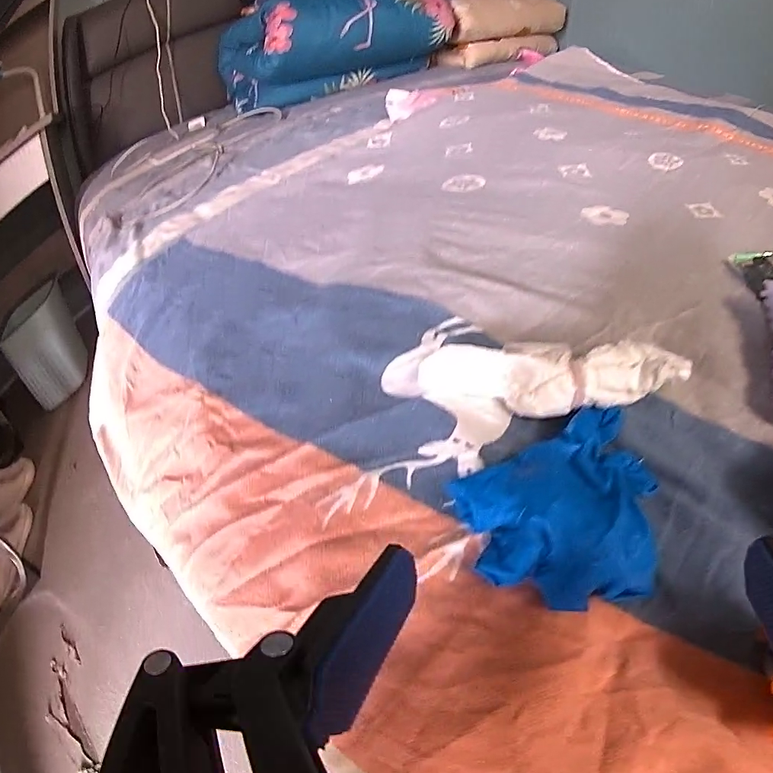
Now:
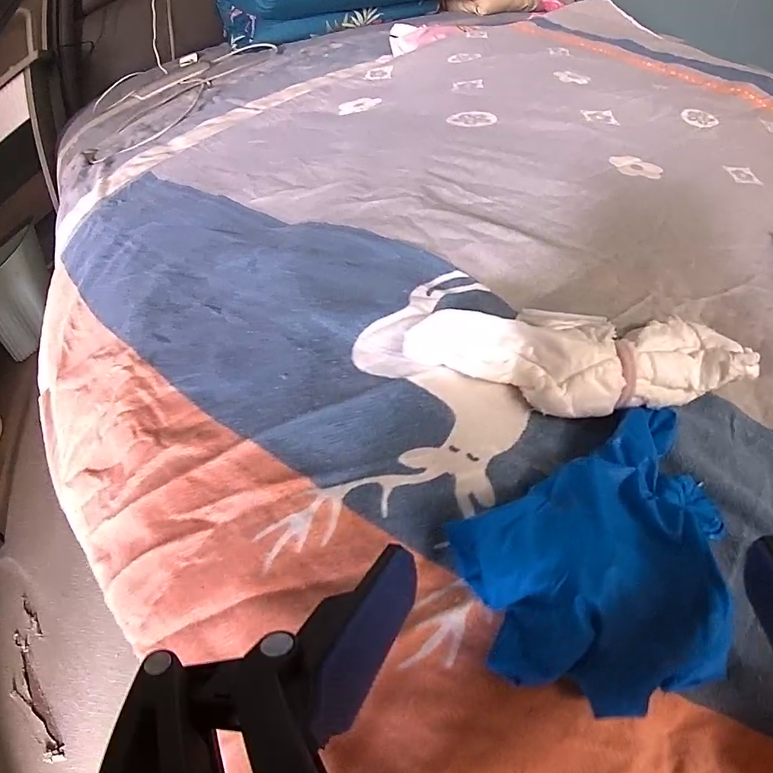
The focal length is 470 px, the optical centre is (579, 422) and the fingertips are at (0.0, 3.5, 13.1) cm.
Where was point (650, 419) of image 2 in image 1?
[601, 416]
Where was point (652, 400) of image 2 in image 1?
[600, 401]
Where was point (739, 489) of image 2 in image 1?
[673, 463]
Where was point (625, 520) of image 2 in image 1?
[572, 478]
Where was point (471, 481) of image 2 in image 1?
[468, 461]
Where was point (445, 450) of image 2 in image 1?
[450, 442]
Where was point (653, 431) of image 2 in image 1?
[602, 423]
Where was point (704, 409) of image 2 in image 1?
[649, 408]
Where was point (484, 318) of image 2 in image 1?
[476, 351]
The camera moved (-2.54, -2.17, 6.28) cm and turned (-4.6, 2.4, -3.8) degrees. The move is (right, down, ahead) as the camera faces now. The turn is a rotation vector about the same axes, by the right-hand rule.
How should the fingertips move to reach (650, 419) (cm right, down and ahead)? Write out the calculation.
Match in image 1: (601, 416)
Lens distortion: small
With the camera's turn undone = (601, 416) rotated by (4.6, -2.4, 3.8) degrees = (583, 379)
Parallax in x = 583 - 650 = -67 px
Pixels from centre = 583 - 579 = 4 px
Depth = (focal length * move right - pixels from centre * move ahead) / parallax = (470 * (-2.54) - 4 * 6.28) / (-67) = (-1193.8 - 25.12) / (-67) = -1218.92 / (-67) = 18.2 cm
Right of the camera = (x - centre x) * depth / focal length = (650 - 579) * 18.2 / 470 = 2.7 cm
Down from the camera = (y - centre y) * depth / focal length = (419 - 422) * 18.2 / 470 = -0.1 cm
Offset = (right, down, depth) - fingertips = (2.7, -0.1, 18.2) - (0.0, 3.5, 13.1) = (2.7, -3.6, 5.1) cm
If I closed now, would that point be between the fingertips? no
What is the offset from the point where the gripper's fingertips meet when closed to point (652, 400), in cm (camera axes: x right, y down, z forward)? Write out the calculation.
Match in image 1: (600, 401)
Lens distortion: small
With the camera's turn undone = (600, 401) rotated by (4.6, -2.4, 3.8) degrees = (583, 364)
Parallax in x = 583 - 652 = -69 px
Pixels from centre = 583 - 579 = 4 px
Depth = (focal length * move right - pixels from centre * move ahead) / parallax = (470 * (-2.54) - 4 * 6.28) / (-69) = (-1193.8 - 25.12) / (-69) = -1218.92 / (-69) = 17.7 cm
Right of the camera = (x - centre x) * depth / focal length = (652 - 579) * 17.7 / 470 = 2.7 cm
Down from the camera = (y - centre y) * depth / focal length = (400 - 422) * 17.7 / 470 = -0.8 cm
Offset = (right, down, depth) - fingertips = (2.7, -0.8, 17.7) - (0.0, 3.5, 13.1) = (2.7, -4.3, 4.6) cm
If I closed now, would that point be between the fingertips? no
